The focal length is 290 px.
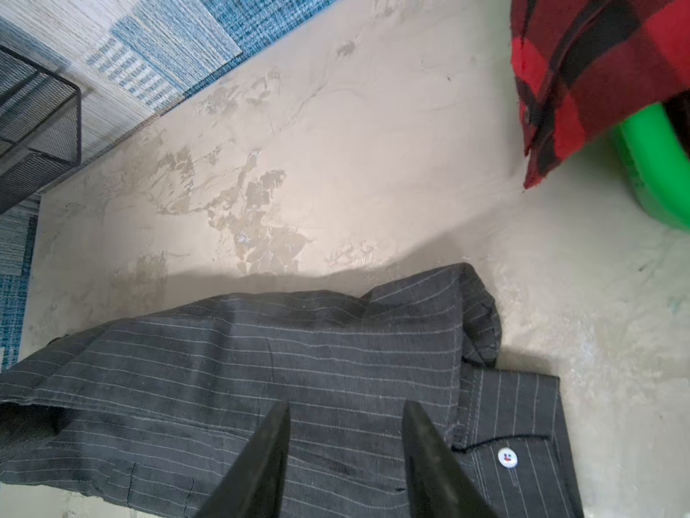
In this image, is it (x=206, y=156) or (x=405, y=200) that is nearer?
(x=405, y=200)

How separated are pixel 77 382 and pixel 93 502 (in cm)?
26.4

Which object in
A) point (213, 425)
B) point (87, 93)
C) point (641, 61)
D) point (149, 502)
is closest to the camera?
point (641, 61)

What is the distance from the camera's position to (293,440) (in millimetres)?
217

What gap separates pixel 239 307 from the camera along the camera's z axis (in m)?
0.262

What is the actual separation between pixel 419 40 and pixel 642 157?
0.242m

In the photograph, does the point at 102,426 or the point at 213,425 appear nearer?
the point at 213,425

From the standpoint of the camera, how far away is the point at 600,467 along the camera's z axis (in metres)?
0.190

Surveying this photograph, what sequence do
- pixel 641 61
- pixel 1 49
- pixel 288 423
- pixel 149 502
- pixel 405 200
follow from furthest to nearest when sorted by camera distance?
pixel 1 49, pixel 149 502, pixel 405 200, pixel 641 61, pixel 288 423

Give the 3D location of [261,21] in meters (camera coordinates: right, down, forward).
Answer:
(-0.114, -0.304, 0.394)

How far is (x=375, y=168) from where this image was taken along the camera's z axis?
0.960ft

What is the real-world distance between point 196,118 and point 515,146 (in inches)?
16.93

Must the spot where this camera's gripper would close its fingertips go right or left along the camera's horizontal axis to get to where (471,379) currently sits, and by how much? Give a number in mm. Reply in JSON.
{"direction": "right", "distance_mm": 92}

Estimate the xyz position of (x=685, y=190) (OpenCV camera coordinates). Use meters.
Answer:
(0.142, -0.027, 0.121)

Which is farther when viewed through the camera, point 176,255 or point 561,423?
point 176,255

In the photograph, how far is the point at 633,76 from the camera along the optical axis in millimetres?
127

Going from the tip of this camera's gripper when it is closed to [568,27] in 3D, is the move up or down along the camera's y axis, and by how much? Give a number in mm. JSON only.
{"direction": "up", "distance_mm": 159}

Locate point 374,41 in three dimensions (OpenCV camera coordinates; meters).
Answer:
(0.033, -0.225, 0.319)

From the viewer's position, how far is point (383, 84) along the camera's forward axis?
1.001ft

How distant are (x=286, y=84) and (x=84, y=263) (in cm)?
45.7

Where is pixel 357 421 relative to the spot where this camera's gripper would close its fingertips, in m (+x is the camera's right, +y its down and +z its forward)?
(0.010, 0.059, 0.113)

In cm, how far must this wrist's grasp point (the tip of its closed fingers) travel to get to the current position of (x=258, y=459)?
3.3

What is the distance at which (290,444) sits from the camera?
21.9 cm

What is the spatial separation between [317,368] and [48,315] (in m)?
0.605

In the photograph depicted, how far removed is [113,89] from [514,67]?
564mm

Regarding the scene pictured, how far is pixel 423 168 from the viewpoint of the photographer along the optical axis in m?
0.272

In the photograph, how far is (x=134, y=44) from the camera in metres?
0.402
